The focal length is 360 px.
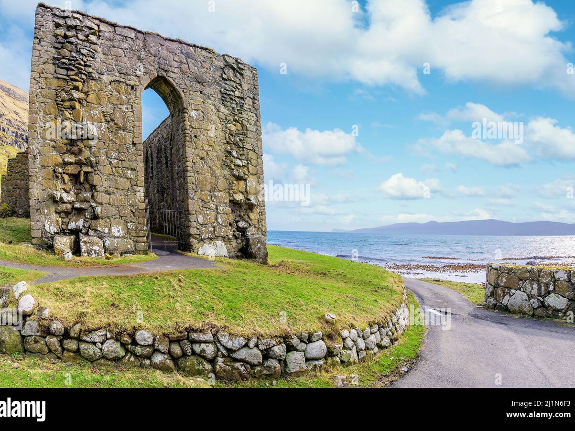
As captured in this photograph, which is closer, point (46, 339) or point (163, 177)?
point (46, 339)

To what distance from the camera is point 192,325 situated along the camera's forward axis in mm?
7635

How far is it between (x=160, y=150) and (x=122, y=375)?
723 inches

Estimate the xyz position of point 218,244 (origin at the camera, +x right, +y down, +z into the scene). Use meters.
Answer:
(-3.15, 1.34, 16.33)

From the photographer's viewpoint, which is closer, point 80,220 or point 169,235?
point 80,220

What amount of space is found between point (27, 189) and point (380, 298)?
17.0 meters

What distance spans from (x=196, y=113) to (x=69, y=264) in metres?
8.22

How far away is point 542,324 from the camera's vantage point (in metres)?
13.3

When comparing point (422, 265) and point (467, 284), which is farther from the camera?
point (422, 265)

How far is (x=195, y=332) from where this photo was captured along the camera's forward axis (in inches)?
295

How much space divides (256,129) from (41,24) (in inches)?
371

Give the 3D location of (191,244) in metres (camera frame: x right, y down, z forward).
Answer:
(-4.13, 1.25, 15.50)

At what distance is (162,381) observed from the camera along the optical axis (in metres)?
6.69

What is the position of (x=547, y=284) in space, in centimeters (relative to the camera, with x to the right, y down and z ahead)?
(1033, 275, 1445)

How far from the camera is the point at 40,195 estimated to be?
1279 cm

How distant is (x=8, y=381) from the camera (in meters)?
5.76

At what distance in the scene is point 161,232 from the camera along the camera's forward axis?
22.7 meters

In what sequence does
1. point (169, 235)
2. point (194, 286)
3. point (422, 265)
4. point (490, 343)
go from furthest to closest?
point (422, 265)
point (169, 235)
point (490, 343)
point (194, 286)

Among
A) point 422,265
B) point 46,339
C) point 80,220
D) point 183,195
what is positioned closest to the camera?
point 46,339

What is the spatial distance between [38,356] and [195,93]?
12.4 m

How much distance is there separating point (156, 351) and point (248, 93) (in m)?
14.0

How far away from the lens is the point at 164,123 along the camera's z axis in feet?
74.0
